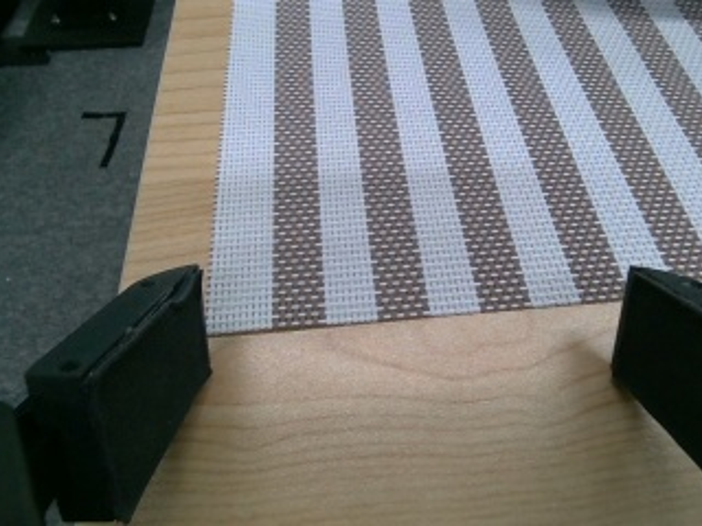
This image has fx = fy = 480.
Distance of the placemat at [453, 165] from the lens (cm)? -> Close to 12.6 centimeters.
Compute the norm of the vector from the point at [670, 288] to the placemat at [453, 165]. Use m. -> I'd say 0.064 meters.
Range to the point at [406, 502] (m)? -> Roughly 0.088 meters from the viewpoint.
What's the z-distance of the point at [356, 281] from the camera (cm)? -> Estimated at 11.1 centimeters.
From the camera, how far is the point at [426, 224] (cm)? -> I'd estimate 11.7 centimeters.
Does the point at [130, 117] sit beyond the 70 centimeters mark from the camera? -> Yes
